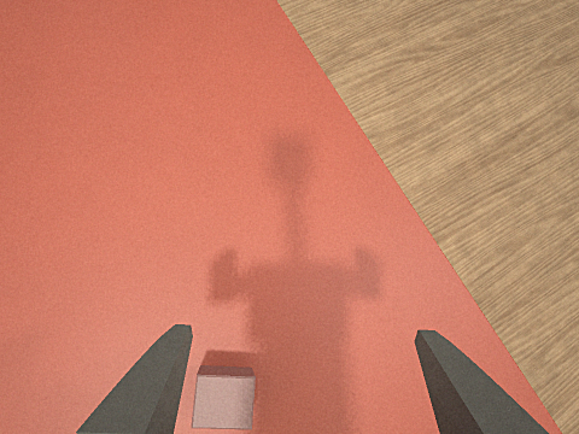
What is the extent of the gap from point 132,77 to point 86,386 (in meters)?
0.27

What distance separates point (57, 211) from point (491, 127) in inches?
55.43

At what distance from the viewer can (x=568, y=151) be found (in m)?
1.33

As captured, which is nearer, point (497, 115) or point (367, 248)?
point (367, 248)

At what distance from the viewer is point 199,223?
29.7 centimetres

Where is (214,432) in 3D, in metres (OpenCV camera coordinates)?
(-0.058, 0.164, 0.261)

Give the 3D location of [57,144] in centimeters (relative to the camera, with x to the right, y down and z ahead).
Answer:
(-20.3, -6.4, 29.1)

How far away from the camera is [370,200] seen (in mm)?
332

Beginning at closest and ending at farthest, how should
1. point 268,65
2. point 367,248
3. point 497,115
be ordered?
1. point 367,248
2. point 268,65
3. point 497,115

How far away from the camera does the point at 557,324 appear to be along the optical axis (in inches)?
45.10

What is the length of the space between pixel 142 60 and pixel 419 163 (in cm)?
105.1

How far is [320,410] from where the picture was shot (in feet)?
0.91

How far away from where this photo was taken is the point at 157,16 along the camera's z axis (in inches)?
13.37

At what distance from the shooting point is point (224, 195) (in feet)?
1.01

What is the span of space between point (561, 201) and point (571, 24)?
31.69 inches

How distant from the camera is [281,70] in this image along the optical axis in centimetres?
34.9

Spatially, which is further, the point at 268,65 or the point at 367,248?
the point at 268,65
